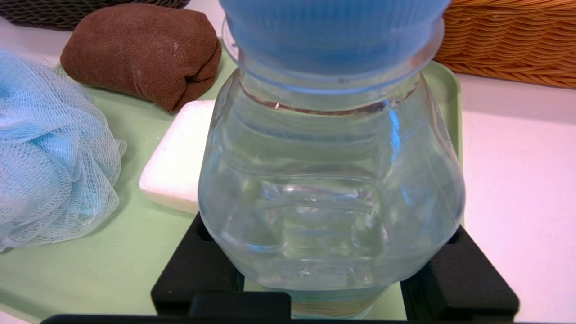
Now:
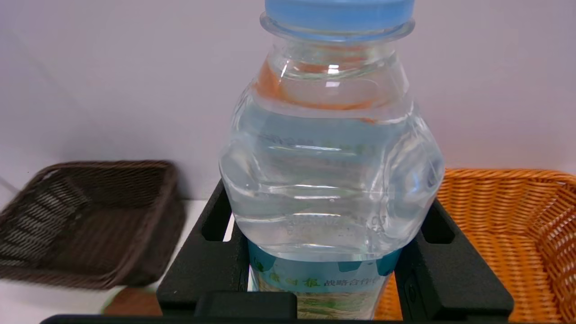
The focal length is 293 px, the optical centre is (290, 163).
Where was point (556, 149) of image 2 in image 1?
out of view
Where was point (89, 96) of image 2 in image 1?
out of view
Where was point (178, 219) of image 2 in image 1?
out of view
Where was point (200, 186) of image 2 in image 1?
out of view
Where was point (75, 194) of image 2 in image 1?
out of view
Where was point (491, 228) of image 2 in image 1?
out of view
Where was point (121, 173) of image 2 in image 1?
out of view
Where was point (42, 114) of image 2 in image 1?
out of view
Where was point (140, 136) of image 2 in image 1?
out of view
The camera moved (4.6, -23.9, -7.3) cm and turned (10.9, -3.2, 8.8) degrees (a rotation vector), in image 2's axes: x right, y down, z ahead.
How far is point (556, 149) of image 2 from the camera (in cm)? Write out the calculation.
In image 1: out of view, so can't triangulate
Depth: about 31.8 cm
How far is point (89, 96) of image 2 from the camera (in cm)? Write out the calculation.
In image 1: out of view, so can't triangulate
Depth: about 40.4 cm
